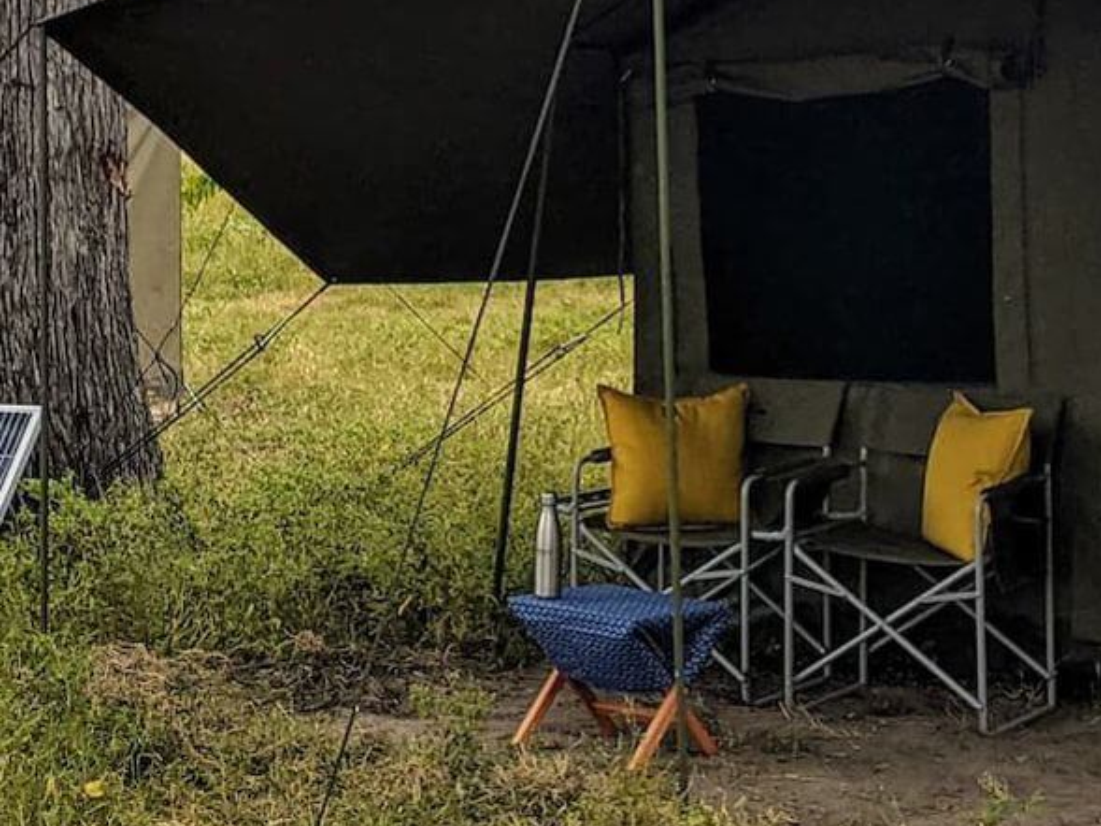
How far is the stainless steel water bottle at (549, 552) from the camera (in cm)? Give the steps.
Edges: (550, 494), (546, 598)
True span ≈ 20.5 cm
Span in the image = sqrt((550 - 546)^2 + (598 - 494)^2) = 104 px
Focal length ≈ 2070 px
Depth = focal length * true span / span in the image = 2070 * 20.5 / 104 = 408.0 cm
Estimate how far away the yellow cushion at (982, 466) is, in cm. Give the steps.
Edges: (994, 410), (961, 562)
True span ≈ 33.4 cm
Span in the image = sqrt((994 - 961)^2 + (562 - 410)^2) = 156 px
Depth = focal length * true span / span in the image = 2070 * 33.4 / 156 = 443.2 cm
